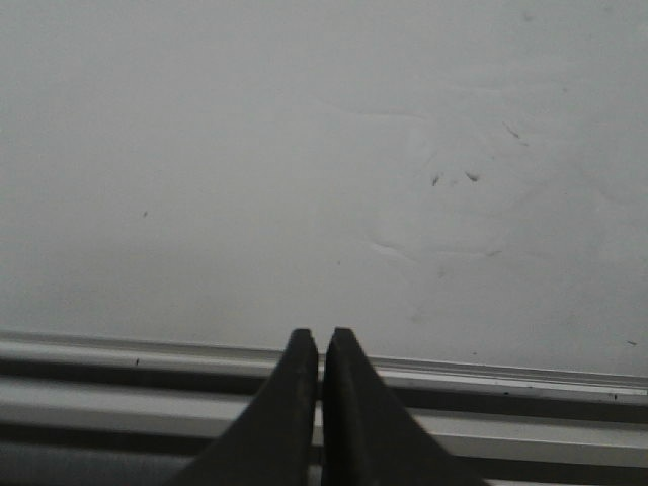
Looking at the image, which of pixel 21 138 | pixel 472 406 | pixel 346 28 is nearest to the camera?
pixel 346 28

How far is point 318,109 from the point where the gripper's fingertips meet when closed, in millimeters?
142

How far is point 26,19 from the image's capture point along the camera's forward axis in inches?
8.64

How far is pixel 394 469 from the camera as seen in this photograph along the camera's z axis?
6.4 cm

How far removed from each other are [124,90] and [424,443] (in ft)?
0.70

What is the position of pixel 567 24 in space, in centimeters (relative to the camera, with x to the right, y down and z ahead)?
(10.0, -8.2, 20.8)

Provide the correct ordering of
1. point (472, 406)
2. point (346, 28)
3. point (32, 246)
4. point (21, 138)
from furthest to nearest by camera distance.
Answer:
point (472, 406)
point (32, 246)
point (21, 138)
point (346, 28)

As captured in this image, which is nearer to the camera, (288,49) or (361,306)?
(288,49)

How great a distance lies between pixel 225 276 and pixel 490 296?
14.5 centimetres

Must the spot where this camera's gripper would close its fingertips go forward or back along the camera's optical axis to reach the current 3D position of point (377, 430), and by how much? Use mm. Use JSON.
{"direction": "back", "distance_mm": 43}

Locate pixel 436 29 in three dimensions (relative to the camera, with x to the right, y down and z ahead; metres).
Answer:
(0.047, -0.081, 0.212)

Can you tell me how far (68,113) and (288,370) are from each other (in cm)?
20.1

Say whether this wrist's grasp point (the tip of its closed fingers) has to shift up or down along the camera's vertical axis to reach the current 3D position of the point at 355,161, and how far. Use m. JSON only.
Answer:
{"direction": "up", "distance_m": 0.063}

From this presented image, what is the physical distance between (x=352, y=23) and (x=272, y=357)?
0.19 metres

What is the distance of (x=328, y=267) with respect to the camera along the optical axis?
0.881 ft

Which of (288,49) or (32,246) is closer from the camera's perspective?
(288,49)

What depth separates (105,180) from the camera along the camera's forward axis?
251 millimetres

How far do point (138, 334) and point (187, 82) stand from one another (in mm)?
153

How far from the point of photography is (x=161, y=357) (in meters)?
0.30

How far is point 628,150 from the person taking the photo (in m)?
0.23

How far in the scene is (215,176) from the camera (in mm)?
248

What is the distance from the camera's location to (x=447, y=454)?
0.07 meters

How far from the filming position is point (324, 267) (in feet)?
0.88

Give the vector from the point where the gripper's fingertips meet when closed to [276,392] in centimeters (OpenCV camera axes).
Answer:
(-0.7, -0.5, -3.3)

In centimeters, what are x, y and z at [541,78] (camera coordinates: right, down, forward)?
(9.4, -6.3, 21.8)

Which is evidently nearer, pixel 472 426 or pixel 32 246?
pixel 32 246

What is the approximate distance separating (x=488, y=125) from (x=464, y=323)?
0.11 meters
